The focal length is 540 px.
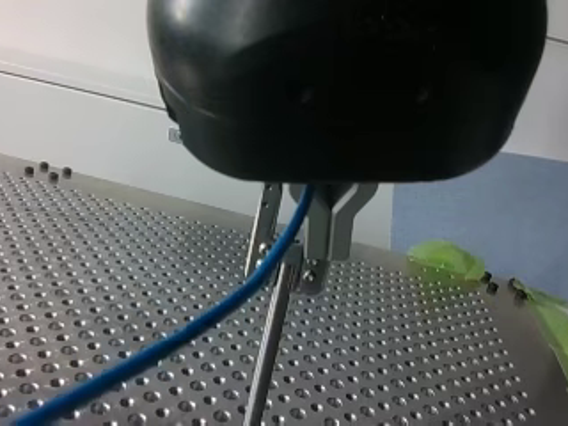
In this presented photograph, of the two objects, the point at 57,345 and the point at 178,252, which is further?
the point at 178,252

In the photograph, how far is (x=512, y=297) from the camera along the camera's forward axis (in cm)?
55.6

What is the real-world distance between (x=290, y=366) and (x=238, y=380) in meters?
0.040

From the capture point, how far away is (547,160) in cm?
102.0

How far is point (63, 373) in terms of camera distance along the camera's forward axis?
29.6cm

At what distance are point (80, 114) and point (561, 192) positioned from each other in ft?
3.029

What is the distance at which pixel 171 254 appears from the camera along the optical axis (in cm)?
48.0

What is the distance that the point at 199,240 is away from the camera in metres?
0.529

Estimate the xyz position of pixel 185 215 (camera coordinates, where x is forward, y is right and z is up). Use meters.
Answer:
(0.588, -0.107, -0.003)

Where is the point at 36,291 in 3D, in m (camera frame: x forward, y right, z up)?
(0.373, -0.171, -0.055)

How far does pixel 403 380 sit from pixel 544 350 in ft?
0.536

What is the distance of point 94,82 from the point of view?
110.9cm

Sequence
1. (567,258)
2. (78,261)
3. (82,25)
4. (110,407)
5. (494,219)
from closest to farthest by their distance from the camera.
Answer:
(110,407) → (78,261) → (567,258) → (494,219) → (82,25)

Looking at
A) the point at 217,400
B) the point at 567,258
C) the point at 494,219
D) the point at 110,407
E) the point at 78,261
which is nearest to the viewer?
the point at 110,407

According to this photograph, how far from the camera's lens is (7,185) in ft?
1.852

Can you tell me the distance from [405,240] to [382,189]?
351 mm

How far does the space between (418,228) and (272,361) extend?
0.566m

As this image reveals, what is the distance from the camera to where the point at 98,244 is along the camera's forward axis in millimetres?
471

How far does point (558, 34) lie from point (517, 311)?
83.4cm

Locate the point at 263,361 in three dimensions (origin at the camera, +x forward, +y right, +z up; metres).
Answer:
(0.227, -0.009, -0.063)

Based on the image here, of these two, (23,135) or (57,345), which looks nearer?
(57,345)

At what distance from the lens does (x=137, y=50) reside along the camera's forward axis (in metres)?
1.308

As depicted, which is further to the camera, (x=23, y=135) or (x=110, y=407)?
(x=23, y=135)
